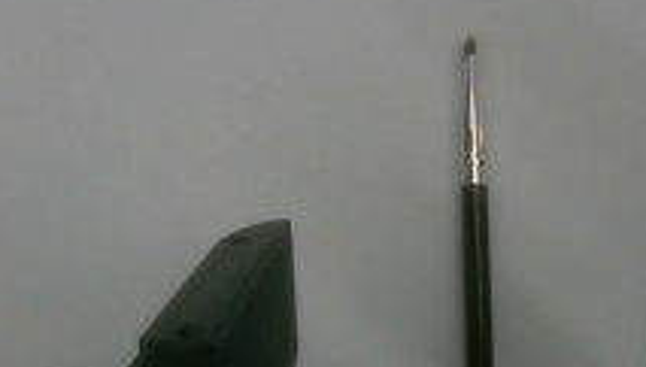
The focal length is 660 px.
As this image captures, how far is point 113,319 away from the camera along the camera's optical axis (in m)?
0.148

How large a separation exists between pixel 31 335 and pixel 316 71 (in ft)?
0.279

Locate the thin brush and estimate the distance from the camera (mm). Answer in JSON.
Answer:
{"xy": [477, 313], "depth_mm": 140}

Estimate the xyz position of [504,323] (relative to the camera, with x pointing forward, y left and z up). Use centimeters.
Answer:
(14.0, -4.0, -3.1)

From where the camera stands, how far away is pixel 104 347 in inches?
5.77

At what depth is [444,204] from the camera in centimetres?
14.8

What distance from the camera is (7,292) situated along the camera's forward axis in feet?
0.497

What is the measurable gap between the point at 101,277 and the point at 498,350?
3.47 inches

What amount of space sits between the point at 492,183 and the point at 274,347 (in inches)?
3.08

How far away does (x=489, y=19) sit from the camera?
15.8 cm

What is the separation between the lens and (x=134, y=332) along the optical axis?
147mm

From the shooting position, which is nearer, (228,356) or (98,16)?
(228,356)

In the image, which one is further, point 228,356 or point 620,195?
point 620,195

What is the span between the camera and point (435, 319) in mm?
142

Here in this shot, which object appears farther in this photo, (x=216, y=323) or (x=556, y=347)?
(x=556, y=347)

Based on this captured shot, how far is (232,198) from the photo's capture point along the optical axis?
152 mm

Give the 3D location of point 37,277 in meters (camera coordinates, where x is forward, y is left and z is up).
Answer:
(0.152, 0.061, -0.021)
